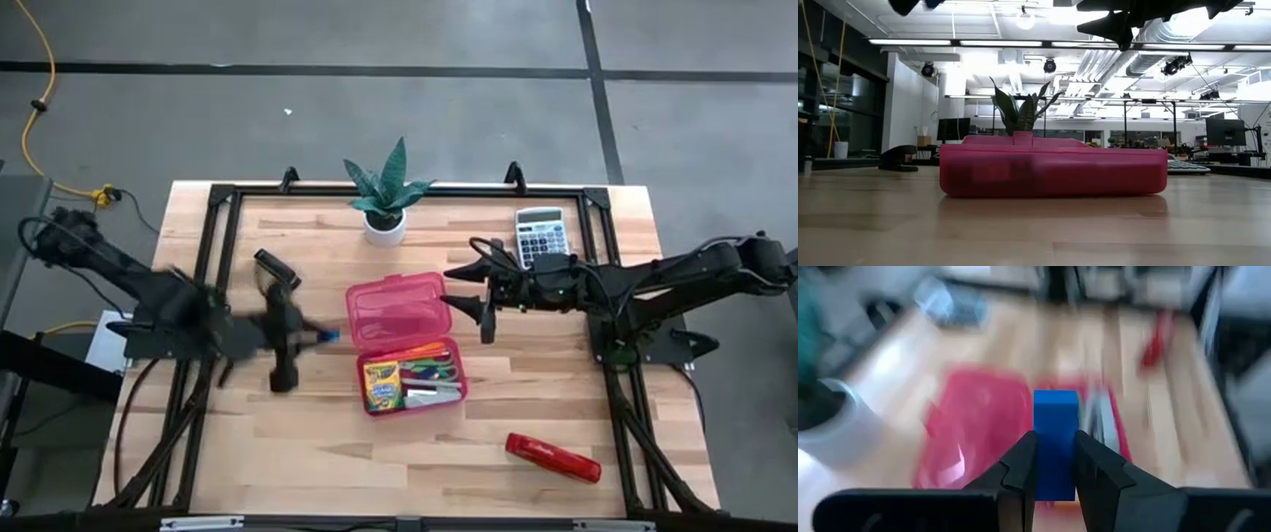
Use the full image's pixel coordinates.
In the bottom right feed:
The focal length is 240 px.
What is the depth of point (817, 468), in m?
0.352
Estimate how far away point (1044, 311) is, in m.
0.621
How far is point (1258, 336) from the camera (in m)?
0.619
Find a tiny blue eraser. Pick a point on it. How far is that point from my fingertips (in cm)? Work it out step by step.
Where the fingertips would meet: pixel (1057, 442), depth ~ 11.0 cm
Tiny blue eraser: pixel (1055, 439), depth ~ 9.6 cm
Forward = object depth - fingertip depth = 9.6 - 11.0 = -1.4 cm
Right of the fingertips ~ -0.2 cm
Down from the fingertips ~ -0.3 cm
Total distance = sqrt(forward**2 + right**2 + down**2) = sqrt((-1.4)**2 + (-0.2)**2 + (-0.3)**2) = 1.4 cm
